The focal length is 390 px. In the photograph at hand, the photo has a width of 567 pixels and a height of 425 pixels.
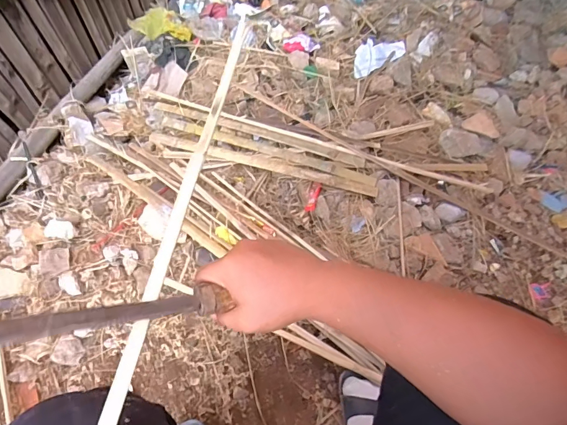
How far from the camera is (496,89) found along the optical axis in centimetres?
107.1

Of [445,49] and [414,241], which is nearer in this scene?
[414,241]

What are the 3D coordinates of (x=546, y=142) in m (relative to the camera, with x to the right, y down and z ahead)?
(0.665, -0.176, 0.984)

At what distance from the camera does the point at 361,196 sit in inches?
36.20

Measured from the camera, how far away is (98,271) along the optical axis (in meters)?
0.824

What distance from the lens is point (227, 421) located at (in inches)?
27.96

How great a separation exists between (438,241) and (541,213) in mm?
272

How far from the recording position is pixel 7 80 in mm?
858

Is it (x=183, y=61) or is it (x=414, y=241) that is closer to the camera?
(x=414, y=241)

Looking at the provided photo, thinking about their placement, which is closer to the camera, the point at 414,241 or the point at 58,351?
the point at 58,351

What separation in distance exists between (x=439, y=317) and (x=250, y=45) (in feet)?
3.491

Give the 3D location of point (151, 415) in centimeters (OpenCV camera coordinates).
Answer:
(-13.3, 20.5, 39.4)

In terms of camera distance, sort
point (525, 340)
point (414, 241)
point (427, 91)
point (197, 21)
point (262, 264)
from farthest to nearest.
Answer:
point (197, 21)
point (427, 91)
point (414, 241)
point (262, 264)
point (525, 340)

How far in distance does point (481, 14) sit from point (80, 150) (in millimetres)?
1275

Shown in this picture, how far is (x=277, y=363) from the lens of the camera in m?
0.766

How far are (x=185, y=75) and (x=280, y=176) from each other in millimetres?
432

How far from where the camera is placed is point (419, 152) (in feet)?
3.196

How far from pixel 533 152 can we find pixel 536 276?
32.3 centimetres

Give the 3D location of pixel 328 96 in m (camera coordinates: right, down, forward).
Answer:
(0.123, -0.319, 1.069)

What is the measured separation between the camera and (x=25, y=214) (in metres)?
0.843

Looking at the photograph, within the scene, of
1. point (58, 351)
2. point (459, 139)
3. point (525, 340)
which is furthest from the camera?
point (459, 139)

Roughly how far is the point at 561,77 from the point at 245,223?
3.197ft

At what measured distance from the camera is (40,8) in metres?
0.905
